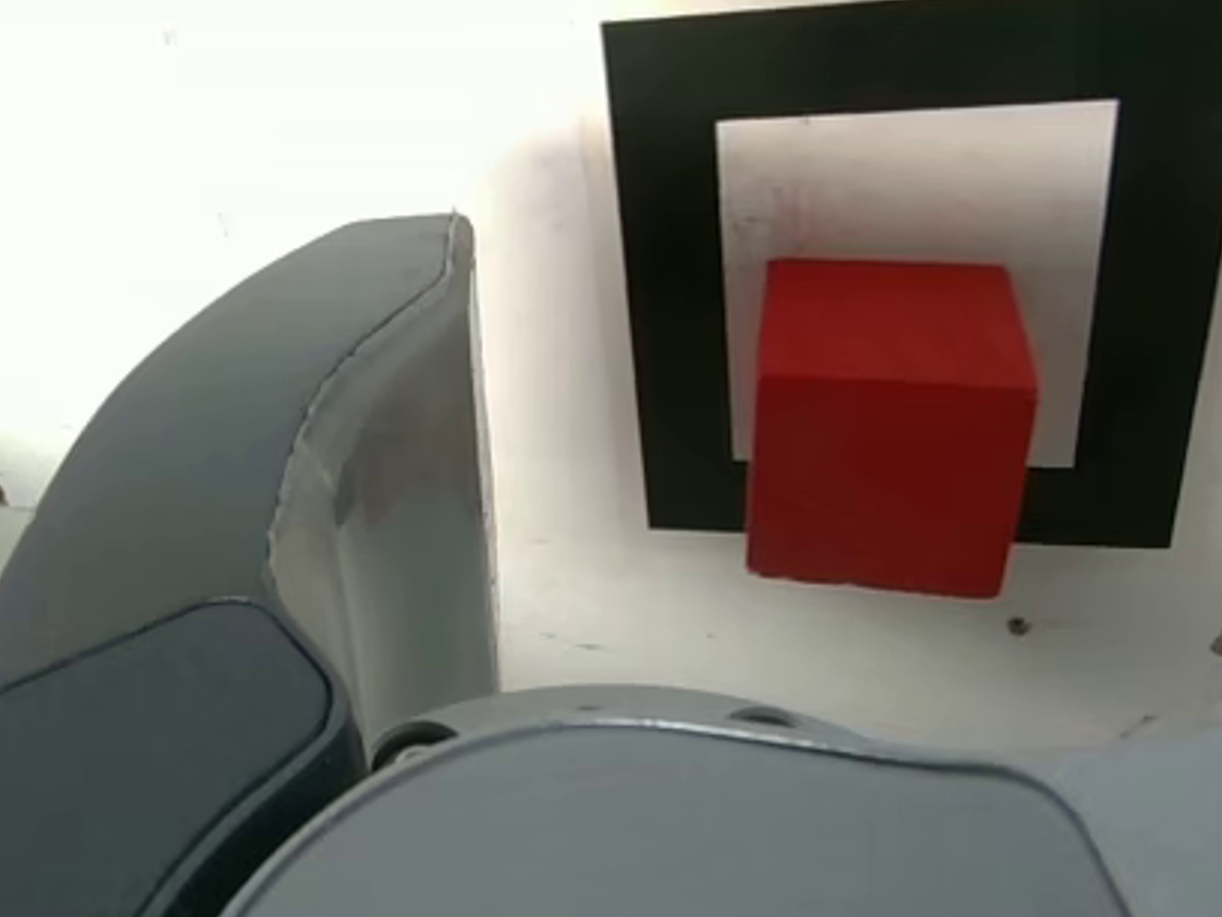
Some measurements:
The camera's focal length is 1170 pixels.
### Compared to 2 centimetres, is the red cube located at (897, 400) wider? True or false?
True.

### What's the camera's distance to the red cube located at (897, 400), in centimeters?
17 centimetres.

### What's the biggest dimension of the red cube located at (897, 400), in centimeters?
5 centimetres.

